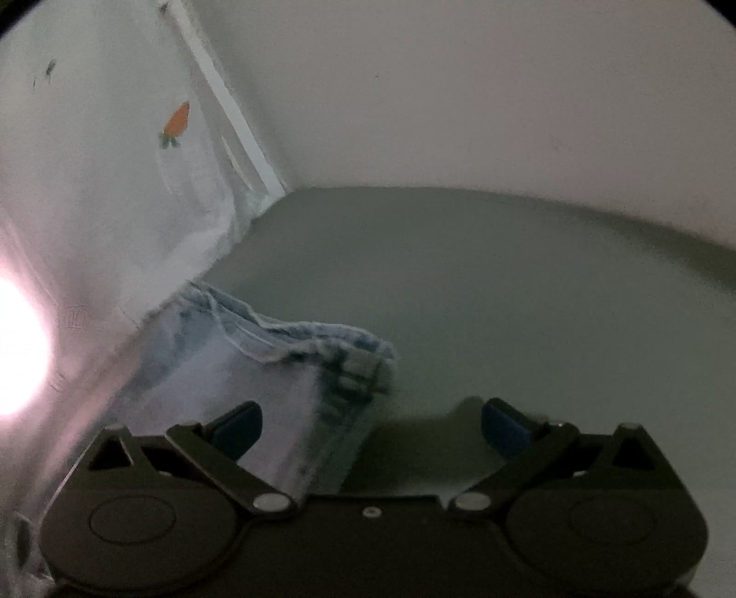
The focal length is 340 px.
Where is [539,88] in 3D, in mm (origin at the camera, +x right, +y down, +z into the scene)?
(108, -153, 171)

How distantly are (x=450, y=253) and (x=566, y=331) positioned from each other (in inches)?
4.27

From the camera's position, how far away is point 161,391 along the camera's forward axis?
10.31 inches

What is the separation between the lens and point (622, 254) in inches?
6.62

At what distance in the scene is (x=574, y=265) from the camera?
0.18 metres

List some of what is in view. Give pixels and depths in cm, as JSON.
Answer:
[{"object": "plain pale wall", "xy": [460, 92], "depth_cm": 21.5}, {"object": "carrot-print sheet", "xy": [115, 184], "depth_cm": 32.5}]

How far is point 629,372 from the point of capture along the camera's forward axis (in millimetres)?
122

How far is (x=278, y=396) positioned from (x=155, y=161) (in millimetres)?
375

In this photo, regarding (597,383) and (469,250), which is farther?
(469,250)

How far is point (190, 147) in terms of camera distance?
14.57 inches

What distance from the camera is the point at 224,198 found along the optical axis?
1.408ft

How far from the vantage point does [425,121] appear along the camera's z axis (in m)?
0.26

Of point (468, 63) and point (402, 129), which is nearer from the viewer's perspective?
point (468, 63)

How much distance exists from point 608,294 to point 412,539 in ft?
0.56

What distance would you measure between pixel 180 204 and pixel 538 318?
44.6 centimetres

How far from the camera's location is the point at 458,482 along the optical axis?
12.8cm

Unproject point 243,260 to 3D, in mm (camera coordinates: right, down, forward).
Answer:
(-167, -71, 400)

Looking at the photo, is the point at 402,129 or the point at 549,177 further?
the point at 402,129
